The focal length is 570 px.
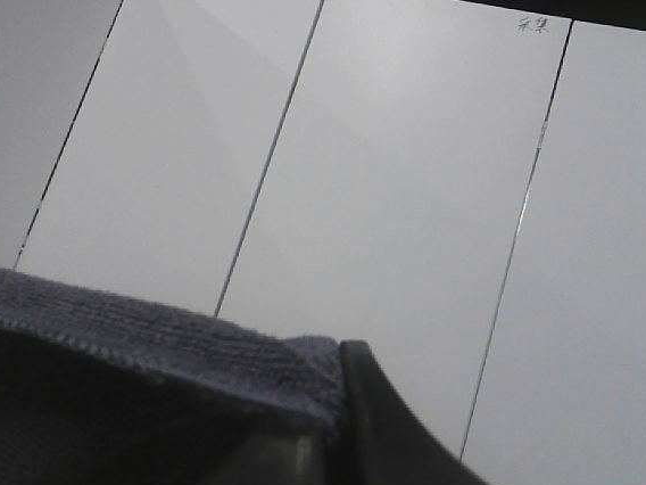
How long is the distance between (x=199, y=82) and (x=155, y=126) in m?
0.098

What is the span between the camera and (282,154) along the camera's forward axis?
841 millimetres

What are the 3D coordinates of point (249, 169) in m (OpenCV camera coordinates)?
(-0.109, -0.109, 0.846)

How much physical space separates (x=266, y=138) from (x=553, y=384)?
0.518m

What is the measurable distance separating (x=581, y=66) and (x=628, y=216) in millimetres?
222

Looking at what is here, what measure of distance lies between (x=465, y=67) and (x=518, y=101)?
9.1cm

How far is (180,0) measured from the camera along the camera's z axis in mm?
947

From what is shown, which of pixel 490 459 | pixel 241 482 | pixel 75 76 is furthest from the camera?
pixel 75 76

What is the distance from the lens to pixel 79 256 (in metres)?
0.865

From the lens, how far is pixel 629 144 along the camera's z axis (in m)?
0.760

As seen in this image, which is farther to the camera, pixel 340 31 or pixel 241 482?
pixel 340 31

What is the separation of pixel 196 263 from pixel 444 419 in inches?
15.87

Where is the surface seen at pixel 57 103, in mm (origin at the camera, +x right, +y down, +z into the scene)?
(-429, -225, 932)

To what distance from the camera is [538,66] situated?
0.804 m

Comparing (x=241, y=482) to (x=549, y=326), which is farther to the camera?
(x=549, y=326)

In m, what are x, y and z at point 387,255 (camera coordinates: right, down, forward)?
(0.089, 0.018, 0.781)

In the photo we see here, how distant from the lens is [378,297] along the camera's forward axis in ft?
2.528

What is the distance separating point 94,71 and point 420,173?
0.558m

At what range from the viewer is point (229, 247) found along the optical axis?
32.58 inches

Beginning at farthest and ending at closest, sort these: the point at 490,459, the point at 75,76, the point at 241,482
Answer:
the point at 75,76 > the point at 490,459 > the point at 241,482

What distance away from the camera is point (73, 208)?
88.5 centimetres

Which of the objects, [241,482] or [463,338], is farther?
[463,338]

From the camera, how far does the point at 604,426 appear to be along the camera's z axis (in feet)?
2.262
